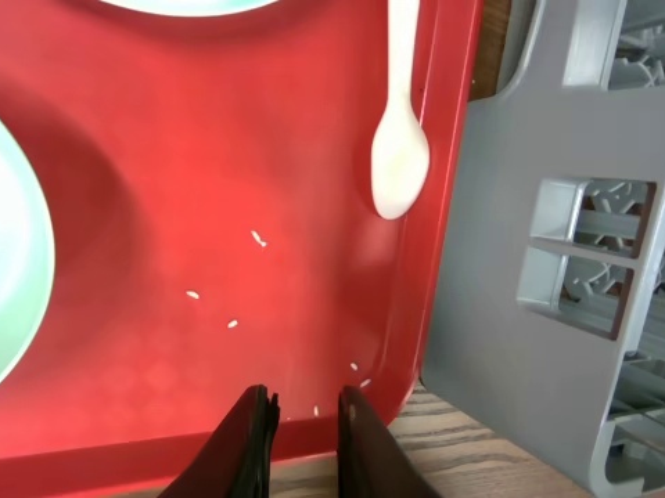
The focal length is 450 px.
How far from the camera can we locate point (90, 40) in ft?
0.517

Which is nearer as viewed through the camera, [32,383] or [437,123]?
[32,383]

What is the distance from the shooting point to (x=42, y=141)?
15.7 centimetres

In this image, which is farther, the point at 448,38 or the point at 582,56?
the point at 448,38

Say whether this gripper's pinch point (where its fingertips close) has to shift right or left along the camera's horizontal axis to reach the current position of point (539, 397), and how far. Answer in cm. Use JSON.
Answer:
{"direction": "right", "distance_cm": 9.7}

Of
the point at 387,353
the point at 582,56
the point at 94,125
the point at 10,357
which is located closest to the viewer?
the point at 10,357

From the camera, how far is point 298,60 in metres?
0.193

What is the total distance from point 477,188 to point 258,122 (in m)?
0.117

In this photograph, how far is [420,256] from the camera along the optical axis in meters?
0.236

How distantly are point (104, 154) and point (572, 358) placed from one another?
0.669 feet

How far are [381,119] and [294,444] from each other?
0.165m

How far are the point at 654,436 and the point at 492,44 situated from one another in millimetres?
219

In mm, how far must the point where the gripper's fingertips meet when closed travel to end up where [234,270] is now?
114

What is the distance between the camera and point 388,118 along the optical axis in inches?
8.42

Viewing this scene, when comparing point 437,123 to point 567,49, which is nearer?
point 567,49

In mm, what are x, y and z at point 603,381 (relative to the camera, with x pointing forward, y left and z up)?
(178, -104, -51)

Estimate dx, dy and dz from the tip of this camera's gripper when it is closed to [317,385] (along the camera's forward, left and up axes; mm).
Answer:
(139, 1, -37)

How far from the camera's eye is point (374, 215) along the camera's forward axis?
0.745ft

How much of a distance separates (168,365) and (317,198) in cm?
10.2

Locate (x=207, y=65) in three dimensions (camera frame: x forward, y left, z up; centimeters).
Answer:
(17.7, 5.0, 7.4)

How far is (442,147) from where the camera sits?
0.226 m

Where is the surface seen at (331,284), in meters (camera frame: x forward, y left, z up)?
(0.224, 0.001, -0.018)

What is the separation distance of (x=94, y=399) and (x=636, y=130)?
239 millimetres

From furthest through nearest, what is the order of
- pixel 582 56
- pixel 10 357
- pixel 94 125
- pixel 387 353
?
1. pixel 387 353
2. pixel 582 56
3. pixel 94 125
4. pixel 10 357

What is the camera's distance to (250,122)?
0.622ft

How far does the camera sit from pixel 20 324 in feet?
0.452

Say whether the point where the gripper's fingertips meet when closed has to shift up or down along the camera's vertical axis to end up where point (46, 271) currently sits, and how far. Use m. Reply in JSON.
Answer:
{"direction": "up", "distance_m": 0.027}
